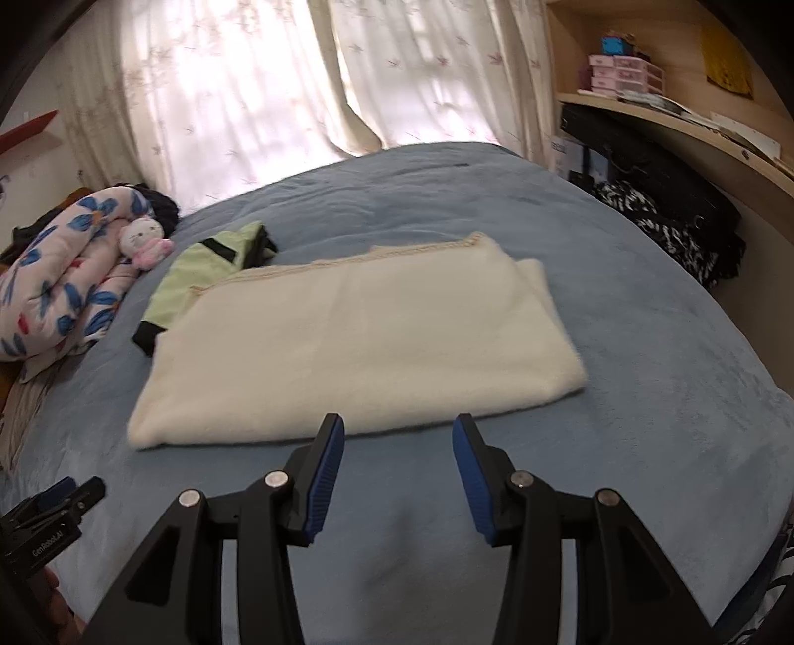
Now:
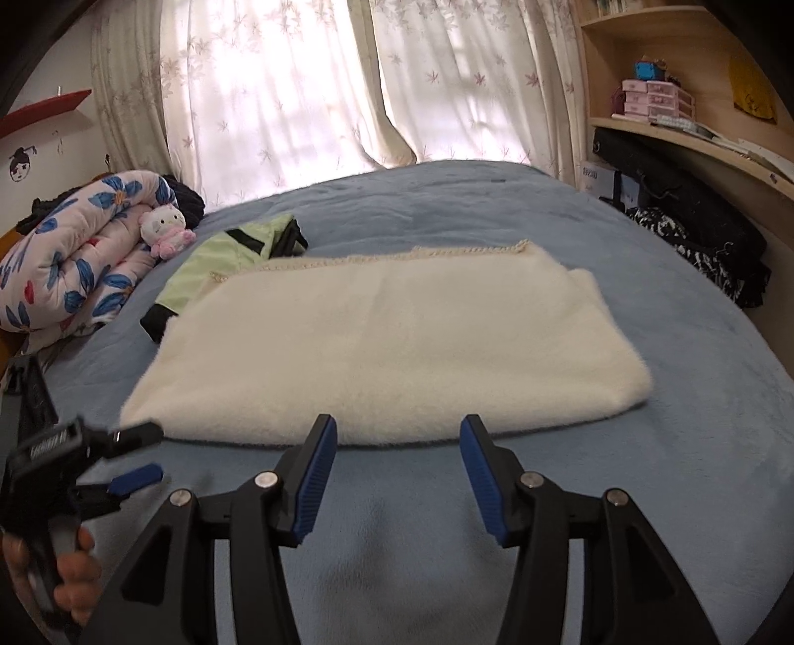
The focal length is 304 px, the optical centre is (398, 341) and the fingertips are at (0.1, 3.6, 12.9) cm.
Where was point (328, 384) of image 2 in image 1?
[296, 388]
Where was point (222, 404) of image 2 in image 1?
[211, 413]
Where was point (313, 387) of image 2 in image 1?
[284, 392]
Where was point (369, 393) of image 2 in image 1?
[327, 394]
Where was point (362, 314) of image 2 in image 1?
[324, 318]
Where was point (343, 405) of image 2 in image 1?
[307, 406]
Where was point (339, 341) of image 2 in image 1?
[304, 347]
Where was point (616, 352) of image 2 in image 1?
[551, 343]
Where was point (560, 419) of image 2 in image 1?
[493, 408]
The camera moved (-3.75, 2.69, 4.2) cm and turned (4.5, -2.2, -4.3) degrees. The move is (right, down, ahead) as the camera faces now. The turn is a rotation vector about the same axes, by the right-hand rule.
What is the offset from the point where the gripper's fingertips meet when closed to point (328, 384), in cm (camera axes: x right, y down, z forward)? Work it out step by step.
Same point in image 1: (296, 388)
Lens distortion: too large to triangulate
Depth by eye ≈ 24.5 cm
Right of the camera = (x - centre x) * depth / focal length = (328 - 398) * 24.5 / 304 = -5.6 cm
Down from the camera = (y - centre y) * depth / focal length = (384 - 341) * 24.5 / 304 = 3.5 cm
Offset = (right, down, depth) - fingertips = (-5.6, 3.5, 24.5) - (0.1, 3.6, 12.9) = (-5.7, -0.1, 11.6) cm
Between the fingers? no
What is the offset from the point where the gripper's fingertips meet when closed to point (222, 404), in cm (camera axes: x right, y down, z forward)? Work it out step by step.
Same point in image 1: (211, 413)
Lens distortion: too large to triangulate
Depth by eye ≈ 24.3 cm
Right of the camera ≈ -16.3 cm
Down from the camera ≈ 5.8 cm
Offset = (right, down, depth) - fingertips = (-16.3, 5.8, 24.3) - (0.1, 3.6, 12.9) = (-16.4, 2.2, 11.4) cm
Between the fingers? no
